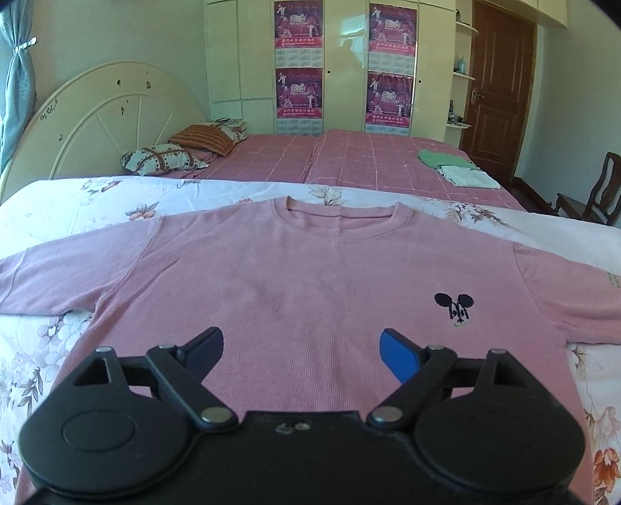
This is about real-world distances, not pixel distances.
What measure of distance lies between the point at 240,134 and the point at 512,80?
2.791 metres

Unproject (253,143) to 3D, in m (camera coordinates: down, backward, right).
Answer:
(-0.771, -1.698, -0.307)

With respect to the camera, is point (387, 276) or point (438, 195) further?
point (438, 195)

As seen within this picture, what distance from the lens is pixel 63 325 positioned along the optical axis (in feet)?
0.797

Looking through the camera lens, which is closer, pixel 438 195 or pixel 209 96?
pixel 438 195

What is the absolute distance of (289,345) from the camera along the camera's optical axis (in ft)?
0.772

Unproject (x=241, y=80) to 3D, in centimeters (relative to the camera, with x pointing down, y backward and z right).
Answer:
(-153.0, -201.0, -50.6)

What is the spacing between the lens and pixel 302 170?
50.75 inches

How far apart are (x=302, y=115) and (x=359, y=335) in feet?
7.621

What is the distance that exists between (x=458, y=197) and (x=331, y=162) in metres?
0.575

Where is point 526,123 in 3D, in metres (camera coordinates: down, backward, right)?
(-1.561, -2.166, 2.441)

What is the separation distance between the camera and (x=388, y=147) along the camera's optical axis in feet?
4.849

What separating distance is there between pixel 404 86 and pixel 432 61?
340 millimetres

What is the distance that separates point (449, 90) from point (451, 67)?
0.719ft

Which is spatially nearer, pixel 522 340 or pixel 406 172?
pixel 522 340

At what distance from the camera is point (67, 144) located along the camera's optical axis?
0.822m

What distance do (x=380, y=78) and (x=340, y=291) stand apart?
2289 mm

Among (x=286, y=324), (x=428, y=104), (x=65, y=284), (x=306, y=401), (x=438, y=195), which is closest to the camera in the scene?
(x=306, y=401)

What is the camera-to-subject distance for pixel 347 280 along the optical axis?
11.42 inches

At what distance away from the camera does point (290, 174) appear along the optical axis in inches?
49.98

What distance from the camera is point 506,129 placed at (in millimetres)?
2272

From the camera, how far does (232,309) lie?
0.863 ft

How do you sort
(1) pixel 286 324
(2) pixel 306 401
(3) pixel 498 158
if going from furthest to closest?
(3) pixel 498 158 → (1) pixel 286 324 → (2) pixel 306 401
